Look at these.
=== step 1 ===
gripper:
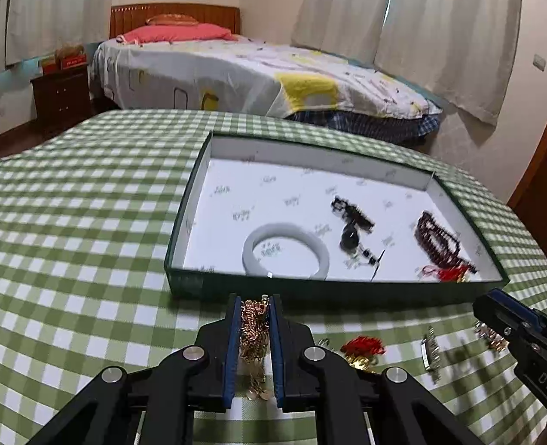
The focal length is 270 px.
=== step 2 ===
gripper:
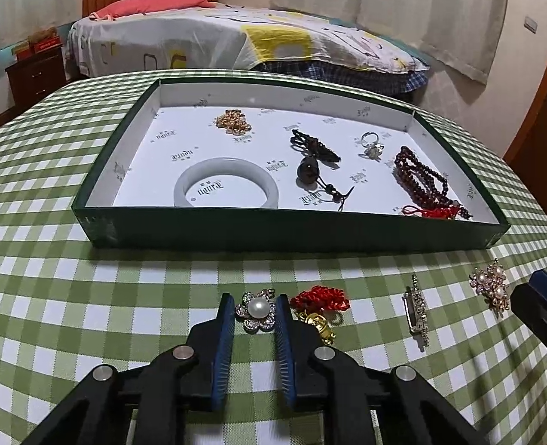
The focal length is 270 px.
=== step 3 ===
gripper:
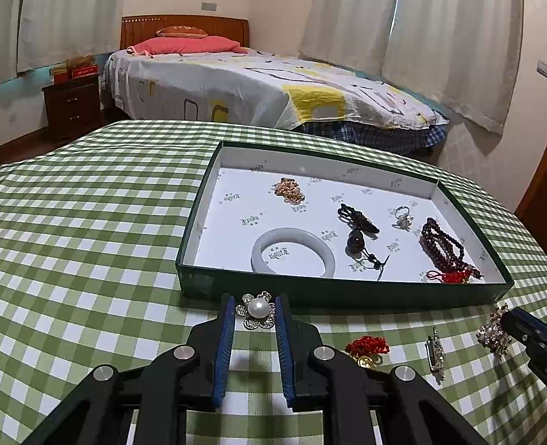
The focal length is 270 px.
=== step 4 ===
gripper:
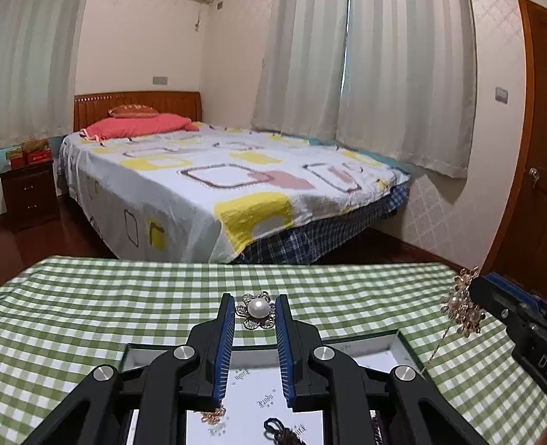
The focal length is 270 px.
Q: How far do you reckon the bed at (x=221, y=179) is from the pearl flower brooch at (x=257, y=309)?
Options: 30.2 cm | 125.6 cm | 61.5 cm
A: 61.5 cm
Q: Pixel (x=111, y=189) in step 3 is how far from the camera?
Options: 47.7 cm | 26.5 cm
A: 26.5 cm
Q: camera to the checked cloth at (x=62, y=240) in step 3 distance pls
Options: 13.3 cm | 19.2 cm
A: 19.2 cm
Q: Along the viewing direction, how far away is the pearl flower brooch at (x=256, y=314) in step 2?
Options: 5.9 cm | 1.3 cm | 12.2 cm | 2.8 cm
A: 12.2 cm
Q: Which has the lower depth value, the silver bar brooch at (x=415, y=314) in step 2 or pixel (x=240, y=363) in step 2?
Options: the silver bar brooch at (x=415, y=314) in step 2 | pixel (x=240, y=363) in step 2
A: pixel (x=240, y=363) in step 2
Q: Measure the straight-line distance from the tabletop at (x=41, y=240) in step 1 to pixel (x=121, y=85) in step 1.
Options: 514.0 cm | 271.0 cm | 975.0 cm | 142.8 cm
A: 142.8 cm
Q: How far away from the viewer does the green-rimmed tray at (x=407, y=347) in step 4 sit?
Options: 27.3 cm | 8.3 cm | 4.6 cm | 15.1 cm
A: 27.3 cm
